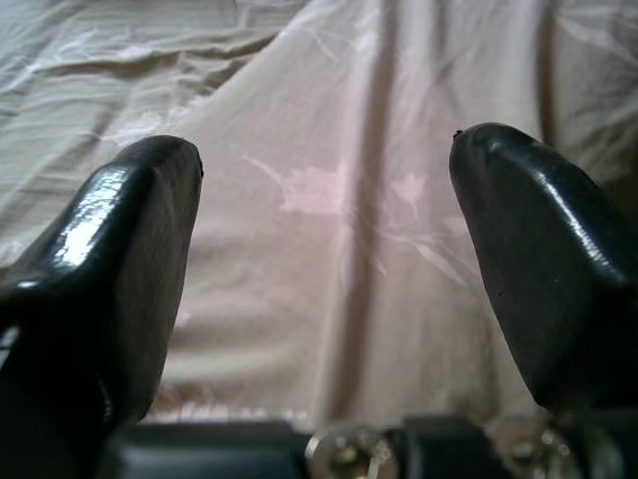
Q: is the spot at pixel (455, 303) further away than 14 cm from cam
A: Yes
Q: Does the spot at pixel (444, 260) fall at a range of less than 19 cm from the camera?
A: No
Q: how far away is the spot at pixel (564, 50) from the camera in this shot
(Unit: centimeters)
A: Around 34.1 cm
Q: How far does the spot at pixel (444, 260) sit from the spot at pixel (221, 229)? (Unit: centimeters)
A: Around 14.6 cm
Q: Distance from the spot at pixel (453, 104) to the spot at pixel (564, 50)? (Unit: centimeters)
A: Around 10.4 cm
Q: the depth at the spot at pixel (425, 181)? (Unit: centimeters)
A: Around 29.1 cm
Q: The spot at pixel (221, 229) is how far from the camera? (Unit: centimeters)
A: Around 30.2 cm
